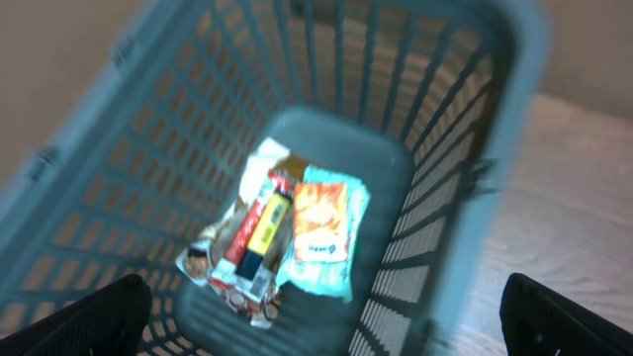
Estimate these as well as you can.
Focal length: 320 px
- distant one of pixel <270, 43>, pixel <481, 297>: Pixel <481, 297>.
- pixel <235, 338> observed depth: 409 mm.
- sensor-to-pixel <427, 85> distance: 329 mm.
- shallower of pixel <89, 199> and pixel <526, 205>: Pixel <89, 199>.
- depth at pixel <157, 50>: 256 mm.
